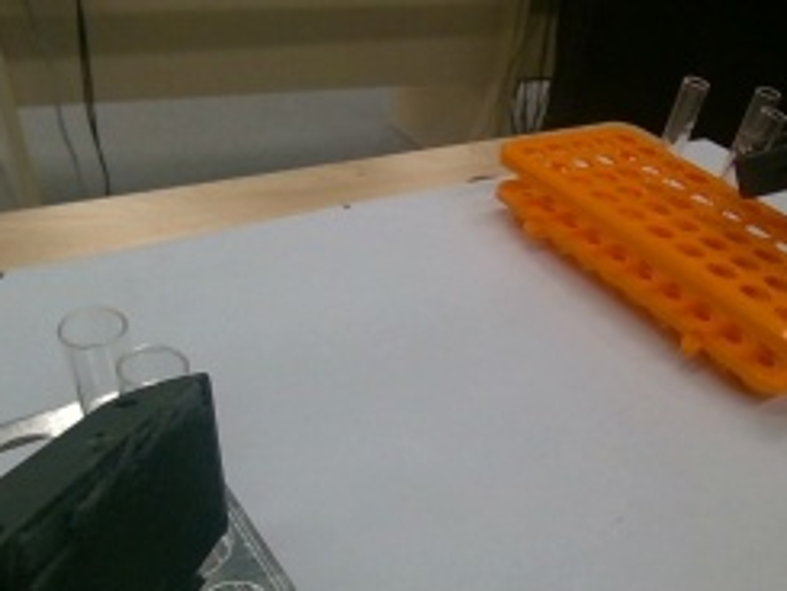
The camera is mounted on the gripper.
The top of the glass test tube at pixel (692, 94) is 4.5 inches above the tabletop.
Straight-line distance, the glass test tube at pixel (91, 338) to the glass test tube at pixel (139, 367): 0.7 inches.
